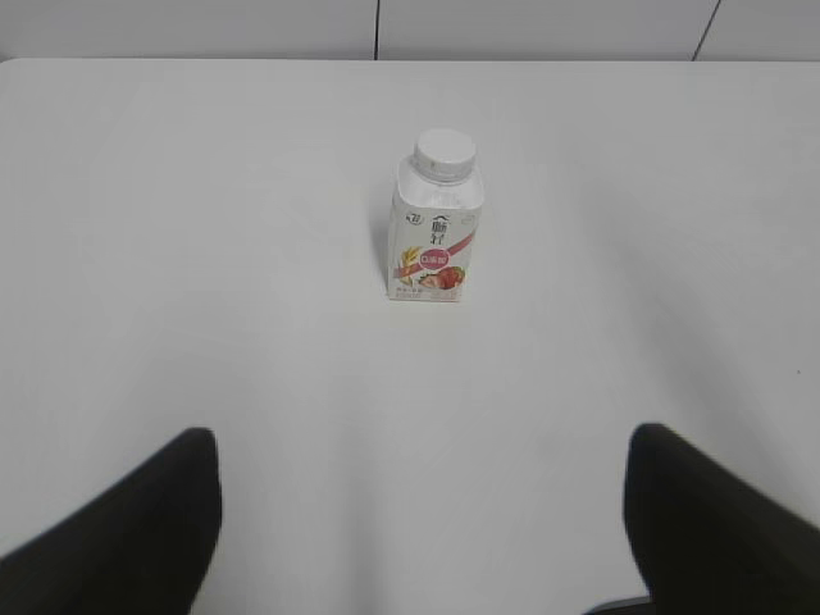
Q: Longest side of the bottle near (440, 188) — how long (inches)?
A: 4.9 in
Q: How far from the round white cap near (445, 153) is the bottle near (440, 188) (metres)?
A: 0.023 m
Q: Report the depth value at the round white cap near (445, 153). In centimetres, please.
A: 39.5 cm
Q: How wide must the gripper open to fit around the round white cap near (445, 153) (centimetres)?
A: 3.7 cm
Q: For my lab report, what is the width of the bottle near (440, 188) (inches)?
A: 2.2 in
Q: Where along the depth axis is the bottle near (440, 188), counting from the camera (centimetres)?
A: 40.1 cm
